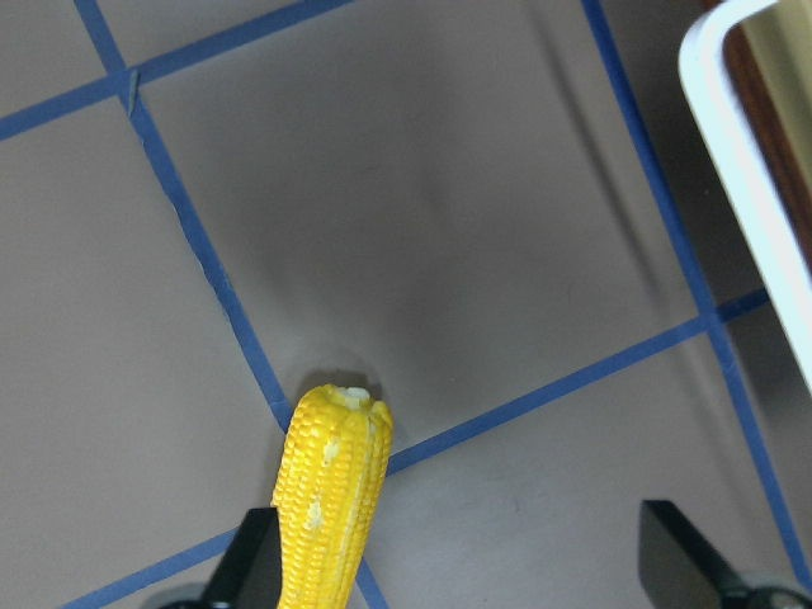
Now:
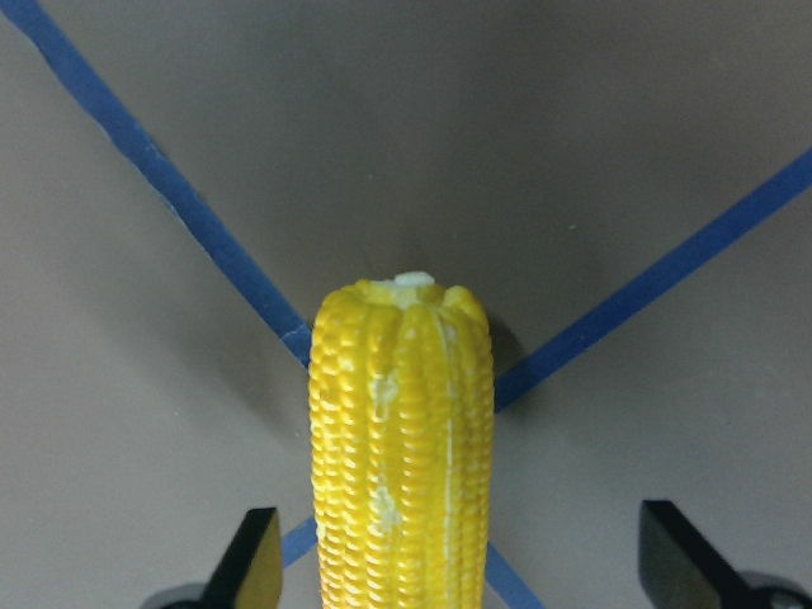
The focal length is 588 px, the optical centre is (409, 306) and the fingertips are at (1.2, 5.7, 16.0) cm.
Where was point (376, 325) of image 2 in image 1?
[335, 416]
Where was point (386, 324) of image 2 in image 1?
[340, 416]
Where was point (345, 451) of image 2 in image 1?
[301, 479]
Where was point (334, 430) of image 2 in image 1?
[297, 466]
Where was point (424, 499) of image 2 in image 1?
[337, 513]
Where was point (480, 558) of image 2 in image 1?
[358, 557]
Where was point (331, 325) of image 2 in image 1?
[310, 409]
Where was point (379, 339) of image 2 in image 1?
[336, 423]
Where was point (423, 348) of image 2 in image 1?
[356, 432]
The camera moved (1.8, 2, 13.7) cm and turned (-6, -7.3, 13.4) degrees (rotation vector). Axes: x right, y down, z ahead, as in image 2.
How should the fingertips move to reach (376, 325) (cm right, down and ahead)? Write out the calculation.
Same point in image 1: (335, 416)
Lens distortion: small
Corrected for the turn = (335, 416) rotated by (6, 7.3, -13.4) degrees = (430, 358)
Parallax in x = 430 − 376 = 54 px
Pixels from centre = 430 − 409 = 21 px
Depth = (focal length × move right − pixels from centre × move ahead) ÷ parallax = (588 × 1.8 − 21 × 13.7) ÷ 54 = (1058.4 − 287.7) ÷ 54 = 770.7 ÷ 54 = 14.3 cm
Right of the camera = (x − centre x) × depth ÷ focal length = (376 − 409) × 14.3 ÷ 588 = -0.8 cm
Down from the camera = (y − centre y) × depth ÷ focal length = (325 − 306) × 14.3 ÷ 588 = 0.5 cm
Offset = (right, down, depth) − fingertips = (-0.8, 0.5, 14.3) − (1.2, 5.7, 16.0) = (-2.0, -5.2, -1.7) cm
Between the fingers? no
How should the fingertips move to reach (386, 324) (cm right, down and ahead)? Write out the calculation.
Same point in image 1: (340, 416)
Lens distortion: small
Corrected for the turn = (340, 416) rotated by (6, 7.3, -13.4) degrees = (435, 357)
Parallax in x = 435 − 386 = 49 px
Pixels from centre = 435 − 409 = 26 px
Depth = (focal length × move right − pixels from centre × move ahead) ÷ parallax = (588 × 1.8 − 26 × 13.7) ÷ 49 = (1058.4 − 356.2) ÷ 49 = 702.2 ÷ 49 = 14.3 cm
Right of the camera = (x − centre x) × depth ÷ focal length = (386 − 409) × 14.3 ÷ 588 = -0.6 cm
Down from the camera = (y − centre y) × depth ÷ focal length = (324 − 306) × 14.3 ÷ 588 = 0.4 cm
Offset = (right, down, depth) − fingertips = (-0.6, 0.4, 14.3) − (1.2, 5.7, 16.0) = (-1.8, -5.3, -1.7) cm
Between the fingers? no
